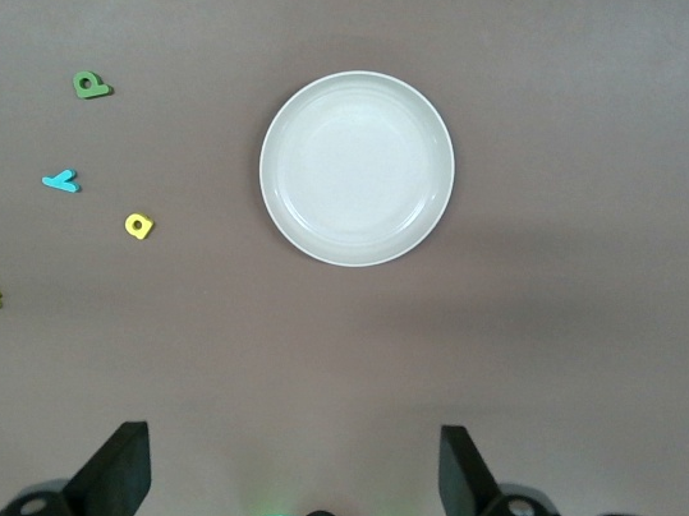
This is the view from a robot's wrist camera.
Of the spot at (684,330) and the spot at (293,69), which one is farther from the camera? spot at (684,330)
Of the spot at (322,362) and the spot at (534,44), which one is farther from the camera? spot at (322,362)
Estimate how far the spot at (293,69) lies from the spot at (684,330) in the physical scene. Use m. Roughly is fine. 0.54
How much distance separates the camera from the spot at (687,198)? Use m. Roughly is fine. 0.55
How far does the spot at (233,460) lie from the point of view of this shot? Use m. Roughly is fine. 0.63
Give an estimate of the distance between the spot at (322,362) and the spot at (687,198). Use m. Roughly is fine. 0.45
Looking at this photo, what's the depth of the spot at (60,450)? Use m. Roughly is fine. 0.61
